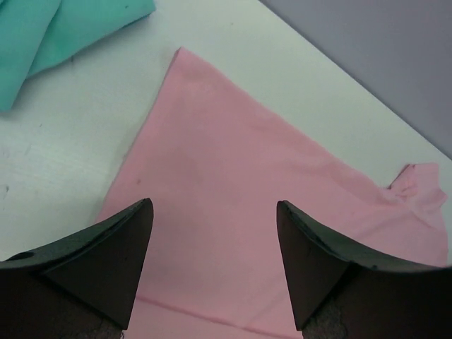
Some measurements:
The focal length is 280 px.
Looking down the gripper's axis, the fingertips are behind the pink cloth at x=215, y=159 by 11.5 cm.
